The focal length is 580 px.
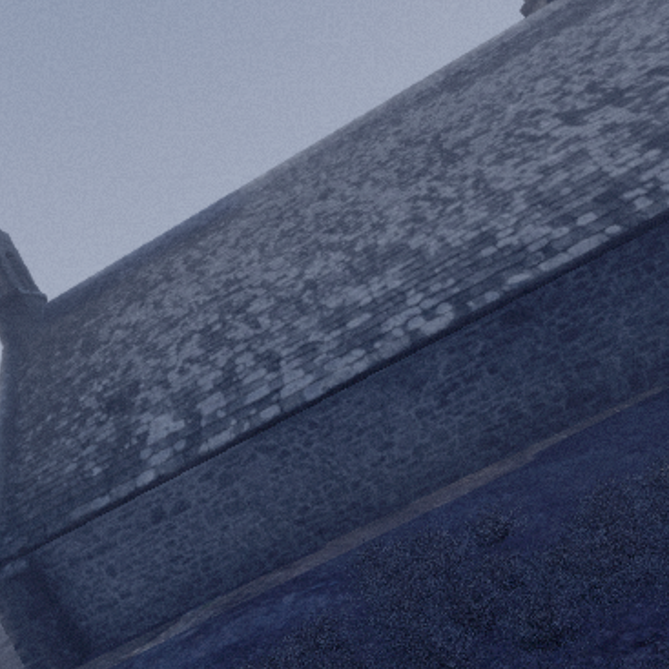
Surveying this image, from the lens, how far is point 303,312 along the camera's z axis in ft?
44.8

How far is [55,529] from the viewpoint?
1156 cm

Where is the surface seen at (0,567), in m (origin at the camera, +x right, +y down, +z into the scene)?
(-7.40, 5.17, 11.46)

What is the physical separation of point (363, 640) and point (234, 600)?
4461 mm

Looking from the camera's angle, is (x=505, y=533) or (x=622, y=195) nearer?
(x=505, y=533)

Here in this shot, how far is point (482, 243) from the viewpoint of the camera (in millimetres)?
13251

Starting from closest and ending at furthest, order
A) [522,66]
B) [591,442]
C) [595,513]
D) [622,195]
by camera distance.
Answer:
[595,513]
[591,442]
[622,195]
[522,66]

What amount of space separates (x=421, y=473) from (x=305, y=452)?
239 centimetres

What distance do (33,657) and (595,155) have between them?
53.4 ft

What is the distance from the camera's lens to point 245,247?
16273 mm

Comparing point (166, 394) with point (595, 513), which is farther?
point (166, 394)

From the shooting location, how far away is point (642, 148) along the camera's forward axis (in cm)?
1357

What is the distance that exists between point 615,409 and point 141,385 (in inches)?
401

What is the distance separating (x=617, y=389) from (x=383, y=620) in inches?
290

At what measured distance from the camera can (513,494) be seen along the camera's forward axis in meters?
10.1

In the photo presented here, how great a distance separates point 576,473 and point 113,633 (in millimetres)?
9908

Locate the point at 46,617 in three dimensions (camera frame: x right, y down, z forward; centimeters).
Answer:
(-629, 619, 1133)

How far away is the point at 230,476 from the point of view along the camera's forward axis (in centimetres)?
1191

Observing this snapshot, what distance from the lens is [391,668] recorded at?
6.38 m

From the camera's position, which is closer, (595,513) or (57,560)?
(595,513)

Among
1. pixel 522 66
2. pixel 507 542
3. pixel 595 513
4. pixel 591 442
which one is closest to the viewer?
pixel 595 513

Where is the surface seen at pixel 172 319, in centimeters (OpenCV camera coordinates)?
(-435, -37, 1518)

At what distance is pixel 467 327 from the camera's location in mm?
12210
